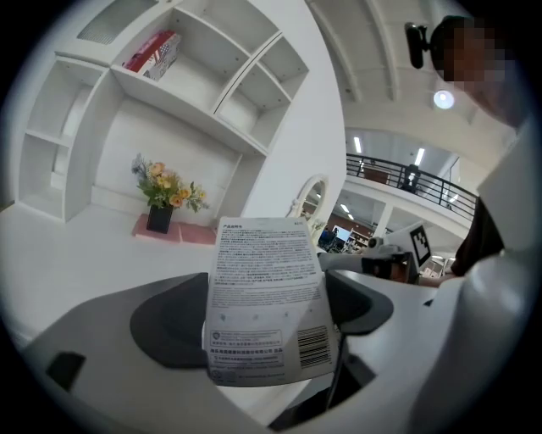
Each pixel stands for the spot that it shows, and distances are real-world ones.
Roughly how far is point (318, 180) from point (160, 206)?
4.472 feet

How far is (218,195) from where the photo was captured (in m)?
0.728

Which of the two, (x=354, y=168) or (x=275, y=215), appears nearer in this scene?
(x=275, y=215)

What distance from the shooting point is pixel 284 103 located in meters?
0.545

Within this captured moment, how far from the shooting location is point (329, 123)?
1.195 meters

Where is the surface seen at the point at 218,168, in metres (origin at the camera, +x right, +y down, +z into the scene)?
(-0.292, -0.258, 0.667)

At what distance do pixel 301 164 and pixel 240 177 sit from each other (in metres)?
0.695

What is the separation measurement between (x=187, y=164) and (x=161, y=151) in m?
0.144

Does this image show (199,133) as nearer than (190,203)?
No

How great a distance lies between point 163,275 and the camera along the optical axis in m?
0.292

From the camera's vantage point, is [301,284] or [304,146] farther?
[304,146]

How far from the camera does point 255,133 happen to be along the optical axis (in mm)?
656

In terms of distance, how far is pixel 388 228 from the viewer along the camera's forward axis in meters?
4.207

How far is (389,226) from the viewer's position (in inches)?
164.87

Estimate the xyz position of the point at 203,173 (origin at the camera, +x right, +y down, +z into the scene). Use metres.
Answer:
(-0.356, -0.219, 0.624)

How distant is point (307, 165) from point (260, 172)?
0.796m

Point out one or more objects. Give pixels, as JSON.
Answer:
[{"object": "barcode", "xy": [314, 347]}]

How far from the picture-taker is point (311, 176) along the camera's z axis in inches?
51.05
